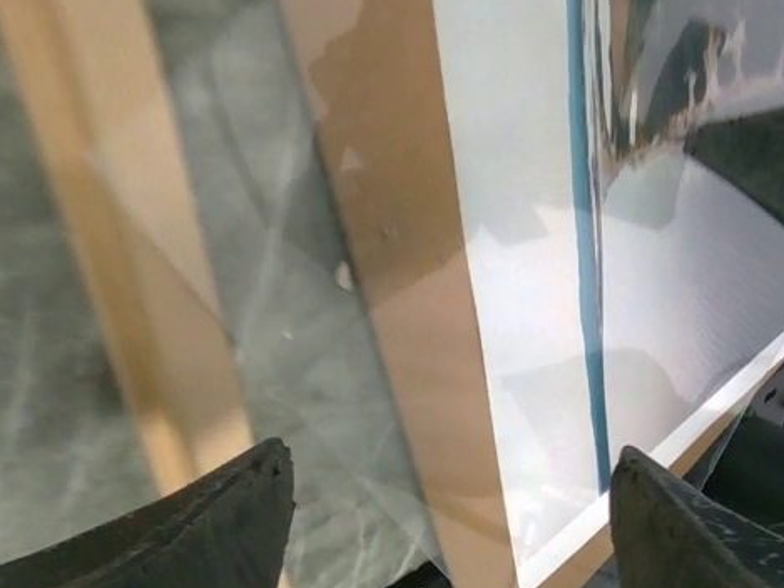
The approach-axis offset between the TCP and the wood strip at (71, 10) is 1.7 inches.
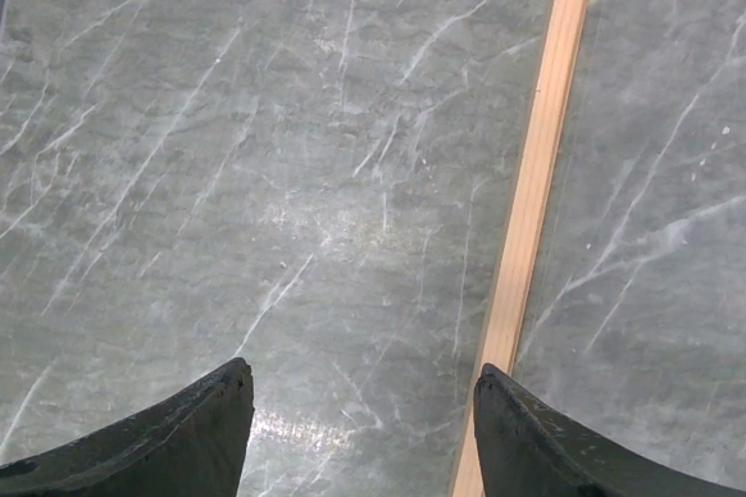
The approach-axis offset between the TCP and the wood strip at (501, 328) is 3.7 inches.
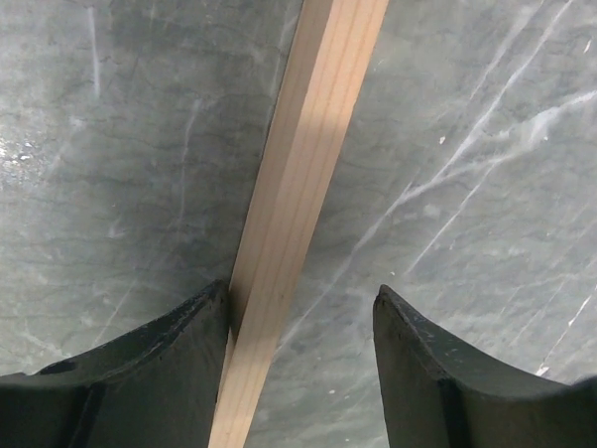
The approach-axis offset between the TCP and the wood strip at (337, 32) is 1.3 inches.
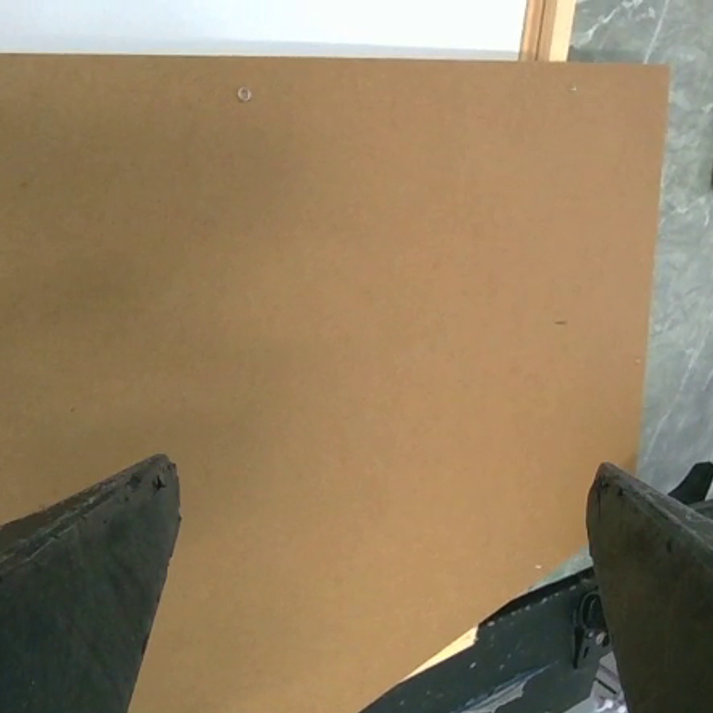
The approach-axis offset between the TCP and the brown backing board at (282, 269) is 4.9 inches.
